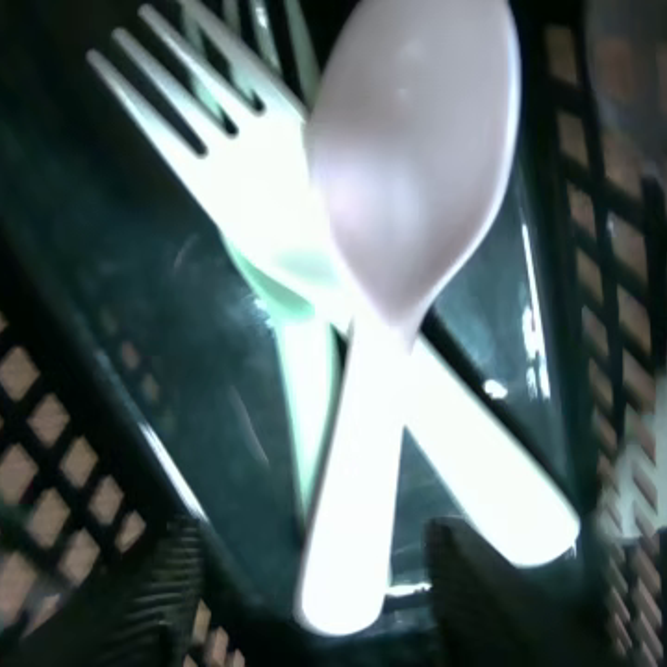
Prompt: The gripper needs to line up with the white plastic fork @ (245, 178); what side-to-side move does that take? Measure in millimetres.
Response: About 10 millimetres left.

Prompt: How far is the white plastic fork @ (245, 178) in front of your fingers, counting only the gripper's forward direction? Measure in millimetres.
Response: Approx. 40 millimetres.

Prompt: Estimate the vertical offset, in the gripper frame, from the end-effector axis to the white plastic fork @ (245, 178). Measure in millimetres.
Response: The white plastic fork @ (245, 178) is 49 millimetres up.

